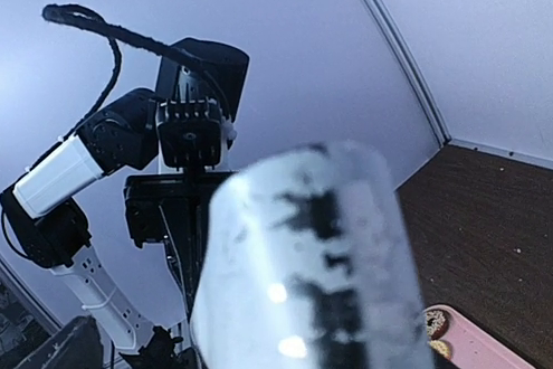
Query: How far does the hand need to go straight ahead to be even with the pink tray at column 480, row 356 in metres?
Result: 0.133
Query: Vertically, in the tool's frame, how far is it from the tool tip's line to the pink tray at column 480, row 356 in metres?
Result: 0.283 down
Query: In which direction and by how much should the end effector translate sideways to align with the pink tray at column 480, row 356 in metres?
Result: 0.299 right
